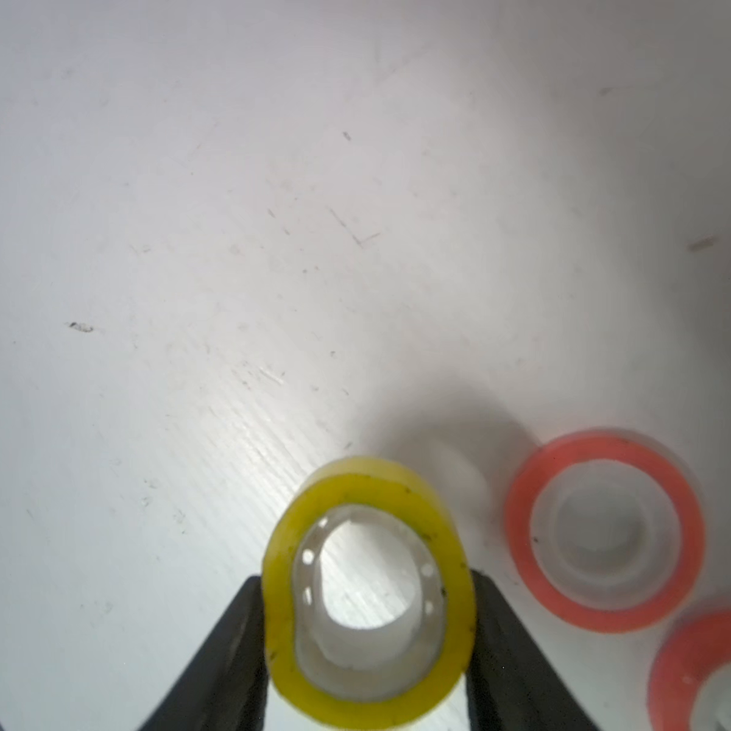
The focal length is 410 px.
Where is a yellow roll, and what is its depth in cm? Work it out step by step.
Pixel: (348, 696)
Edges: (264, 598), (473, 588)
Size in the image = sqrt((473 - 264)^2 + (598 - 588)^2) = 209 px
Actual size ≈ 3.8 cm
Depth = focal length * actual size / size in the image = 410 * 3.8 / 209 = 7.5 cm
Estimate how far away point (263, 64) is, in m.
0.13
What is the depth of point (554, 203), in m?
0.12
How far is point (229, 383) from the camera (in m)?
0.14
